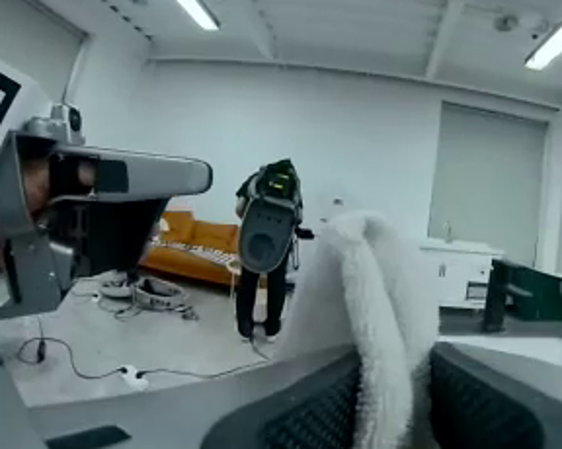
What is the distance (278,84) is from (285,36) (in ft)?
2.057

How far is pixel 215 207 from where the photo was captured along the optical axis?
4.007 meters

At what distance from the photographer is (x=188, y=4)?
7.703ft

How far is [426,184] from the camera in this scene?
3.207 m

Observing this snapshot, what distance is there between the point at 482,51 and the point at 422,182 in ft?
5.571

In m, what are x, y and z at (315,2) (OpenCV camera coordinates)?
(0.168, -2.116, 2.445)

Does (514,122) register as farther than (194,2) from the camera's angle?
Yes

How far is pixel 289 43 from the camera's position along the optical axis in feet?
11.082

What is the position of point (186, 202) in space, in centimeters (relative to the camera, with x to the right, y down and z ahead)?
(-126.0, -28.0, 413.9)

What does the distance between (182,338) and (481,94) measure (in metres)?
4.061

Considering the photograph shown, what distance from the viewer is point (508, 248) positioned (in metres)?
3.044

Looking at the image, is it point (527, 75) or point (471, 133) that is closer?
point (527, 75)

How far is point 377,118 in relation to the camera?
10.843 feet

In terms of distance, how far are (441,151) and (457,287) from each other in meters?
1.708

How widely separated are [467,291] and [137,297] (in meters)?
3.200

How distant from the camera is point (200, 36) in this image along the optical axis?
3652 millimetres

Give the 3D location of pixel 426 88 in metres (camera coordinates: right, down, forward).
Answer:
(1.694, -1.701, 3.085)

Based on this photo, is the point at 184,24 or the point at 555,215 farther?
the point at 184,24

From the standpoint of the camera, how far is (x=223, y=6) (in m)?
2.867

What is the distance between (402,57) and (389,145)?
1.107 meters

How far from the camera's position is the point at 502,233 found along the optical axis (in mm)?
3049
